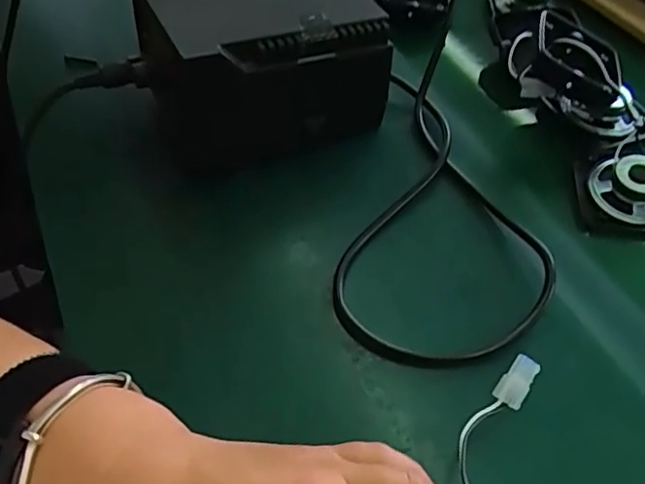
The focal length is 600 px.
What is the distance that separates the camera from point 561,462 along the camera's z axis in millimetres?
286

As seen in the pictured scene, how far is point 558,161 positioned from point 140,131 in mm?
298

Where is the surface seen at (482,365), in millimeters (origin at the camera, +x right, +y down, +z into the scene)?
(81, 63, 300)

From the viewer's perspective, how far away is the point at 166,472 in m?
0.221

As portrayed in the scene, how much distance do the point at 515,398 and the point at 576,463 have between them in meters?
0.047

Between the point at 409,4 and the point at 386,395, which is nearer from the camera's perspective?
the point at 386,395

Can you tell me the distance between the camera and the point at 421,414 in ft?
0.942

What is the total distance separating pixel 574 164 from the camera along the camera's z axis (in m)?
0.416

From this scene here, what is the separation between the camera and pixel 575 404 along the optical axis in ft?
0.947

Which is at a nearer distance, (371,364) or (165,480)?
(165,480)

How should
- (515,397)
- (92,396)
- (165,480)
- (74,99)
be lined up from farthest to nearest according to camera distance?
(74,99), (515,397), (92,396), (165,480)

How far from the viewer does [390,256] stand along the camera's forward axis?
14.08 inches

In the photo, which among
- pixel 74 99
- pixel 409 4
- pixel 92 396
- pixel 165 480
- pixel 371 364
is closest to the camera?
pixel 165 480

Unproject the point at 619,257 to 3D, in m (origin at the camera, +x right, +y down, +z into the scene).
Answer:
(0.183, 0.009, 0.361)

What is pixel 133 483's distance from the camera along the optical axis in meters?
0.216

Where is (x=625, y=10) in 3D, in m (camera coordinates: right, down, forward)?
(0.254, -0.194, 0.491)

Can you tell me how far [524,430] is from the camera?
282 millimetres

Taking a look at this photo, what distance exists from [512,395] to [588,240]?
140 millimetres

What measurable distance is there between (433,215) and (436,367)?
0.108 metres

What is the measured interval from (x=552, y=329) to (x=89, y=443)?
0.225 meters

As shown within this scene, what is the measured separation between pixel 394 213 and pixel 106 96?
0.705 feet

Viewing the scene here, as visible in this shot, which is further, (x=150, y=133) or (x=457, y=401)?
(x=150, y=133)

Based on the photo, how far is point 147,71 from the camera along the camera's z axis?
0.383 m
